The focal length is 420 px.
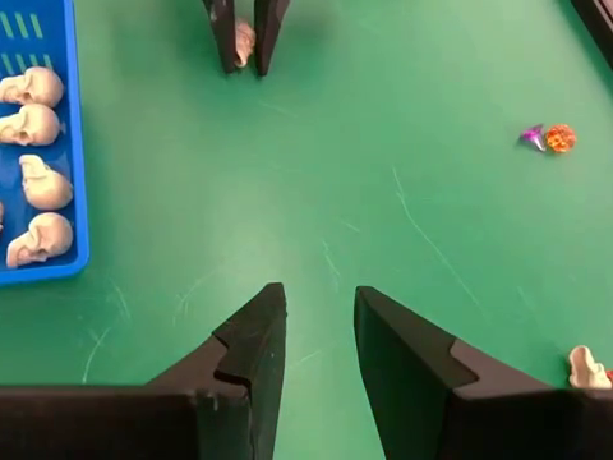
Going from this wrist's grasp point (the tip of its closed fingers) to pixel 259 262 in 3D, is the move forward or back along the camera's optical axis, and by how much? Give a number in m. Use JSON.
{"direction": "forward", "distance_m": 0.142}

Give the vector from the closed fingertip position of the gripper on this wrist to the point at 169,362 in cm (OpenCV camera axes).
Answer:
(-7.8, 5.2, 10.8)

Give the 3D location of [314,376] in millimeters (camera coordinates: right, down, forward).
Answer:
(5, 84, 238)

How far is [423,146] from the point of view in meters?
0.33

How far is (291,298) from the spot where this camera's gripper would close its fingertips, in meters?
0.14

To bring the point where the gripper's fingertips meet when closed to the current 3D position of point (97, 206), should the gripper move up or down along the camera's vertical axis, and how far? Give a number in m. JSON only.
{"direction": "up", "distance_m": 0.033}

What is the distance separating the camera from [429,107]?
34.1cm

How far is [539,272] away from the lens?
12.39 inches

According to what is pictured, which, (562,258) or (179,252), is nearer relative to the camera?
(179,252)

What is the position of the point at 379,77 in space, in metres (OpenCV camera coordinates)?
(0.058, -0.122, 0.335)

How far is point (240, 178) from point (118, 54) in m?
0.12

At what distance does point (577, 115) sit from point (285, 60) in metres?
0.28

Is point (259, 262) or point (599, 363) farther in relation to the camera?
point (599, 363)

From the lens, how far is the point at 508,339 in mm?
286

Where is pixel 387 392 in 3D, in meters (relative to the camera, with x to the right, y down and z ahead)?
(0.015, 0.031, 0.080)

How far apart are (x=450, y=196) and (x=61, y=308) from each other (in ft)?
0.88

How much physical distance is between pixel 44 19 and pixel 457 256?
11.48 inches

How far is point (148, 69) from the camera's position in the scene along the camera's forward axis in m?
0.27

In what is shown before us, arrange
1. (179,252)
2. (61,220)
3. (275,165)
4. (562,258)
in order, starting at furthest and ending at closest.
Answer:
(562,258)
(275,165)
(179,252)
(61,220)

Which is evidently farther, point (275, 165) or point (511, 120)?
point (511, 120)

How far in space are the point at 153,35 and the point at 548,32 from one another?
0.39m

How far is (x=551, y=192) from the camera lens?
351 millimetres

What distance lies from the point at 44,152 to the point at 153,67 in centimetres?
9.4

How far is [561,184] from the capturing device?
357 mm

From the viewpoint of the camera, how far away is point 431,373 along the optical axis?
6.2 centimetres

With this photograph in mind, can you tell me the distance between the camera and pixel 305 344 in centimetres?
24.3

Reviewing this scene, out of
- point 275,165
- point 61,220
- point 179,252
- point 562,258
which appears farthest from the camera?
point 562,258
